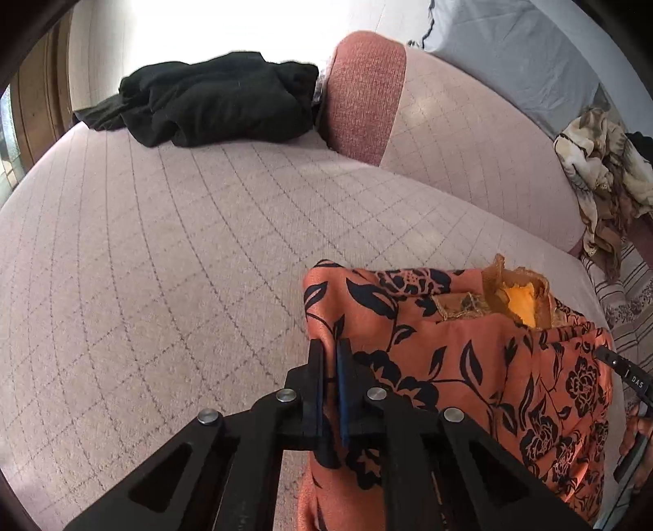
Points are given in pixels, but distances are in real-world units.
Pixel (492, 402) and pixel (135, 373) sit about 22.4 cm from each other.
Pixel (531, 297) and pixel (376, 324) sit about 23.7 cm from each other.
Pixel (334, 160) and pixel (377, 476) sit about 32.2 cm from each other.
